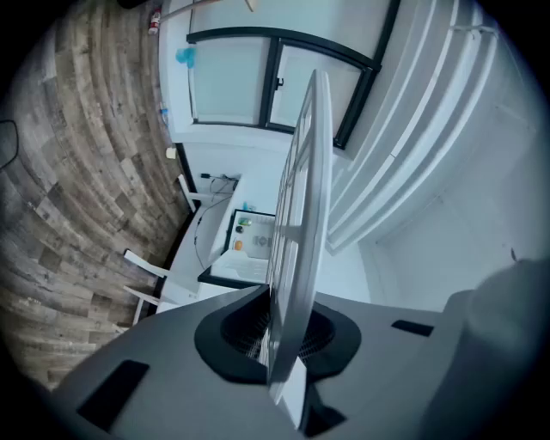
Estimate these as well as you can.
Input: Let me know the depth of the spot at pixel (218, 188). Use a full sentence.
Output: The spot at pixel (218, 188) appears at a camera distance of 143 cm.
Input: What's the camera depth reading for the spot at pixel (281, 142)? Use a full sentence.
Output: From the look of it, the spot at pixel (281, 142) is 102 cm from the camera.
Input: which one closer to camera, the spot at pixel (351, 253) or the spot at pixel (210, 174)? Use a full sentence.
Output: Between the spot at pixel (210, 174) and the spot at pixel (351, 253), the nearer to the camera turns out to be the spot at pixel (210, 174).
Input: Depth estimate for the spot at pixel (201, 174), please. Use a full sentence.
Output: The spot at pixel (201, 174) is at a depth of 130 cm.
